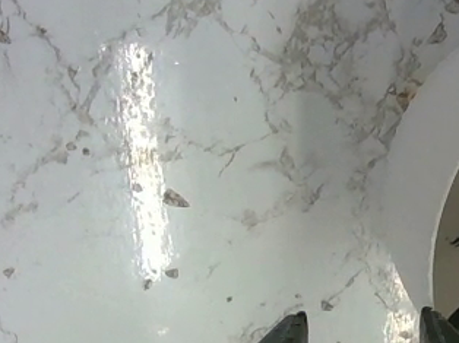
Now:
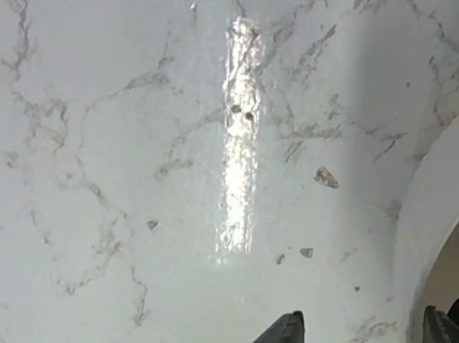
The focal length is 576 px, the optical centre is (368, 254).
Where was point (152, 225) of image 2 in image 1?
[9, 273]
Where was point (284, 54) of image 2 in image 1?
[107, 87]
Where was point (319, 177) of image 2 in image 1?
[168, 199]
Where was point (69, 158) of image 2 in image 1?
out of view
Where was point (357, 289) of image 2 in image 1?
[229, 300]
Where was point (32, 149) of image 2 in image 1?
out of view
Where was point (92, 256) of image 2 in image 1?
out of view
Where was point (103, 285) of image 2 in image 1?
out of view
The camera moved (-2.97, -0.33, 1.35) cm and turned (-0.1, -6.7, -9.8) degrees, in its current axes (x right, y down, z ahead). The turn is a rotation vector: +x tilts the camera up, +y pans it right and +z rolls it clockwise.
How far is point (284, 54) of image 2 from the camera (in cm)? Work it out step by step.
Same point in image 1: (107, 87)
Lens distortion: small
With the camera's turn undone = (107, 87) rotated by (0.1, 6.7, 9.8) degrees = (214, 58)
Parallax in x = 214 - 284 = -70 px
Pixels from centre = 214 - 368 = -154 px
Depth = (focal length · move right - pixels from centre · move ahead) / parallax = (576 · (-2.97) - (-154) · 1.35) / (-70) = (-1710.72 - (-207.9)) / (-70) = -1502.82 / (-70) = 21.5 cm
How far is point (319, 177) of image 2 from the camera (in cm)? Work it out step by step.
Same point in image 1: (168, 199)
Lens distortion: small
With the camera's turn undone = (168, 199) rotated by (0.1, 6.7, 9.8) degrees = (252, 173)
Parallax in x = 252 - 319 = -67 px
Pixels from centre = 252 - 368 = -116 px
Depth = (focal length · move right - pixels from centre · move ahead) / parallax = (576 · (-2.97) - (-116) · 1.35) / (-67) = (-1710.72 - (-156.6)) / (-67) = -1554.12 / (-67) = 23.2 cm
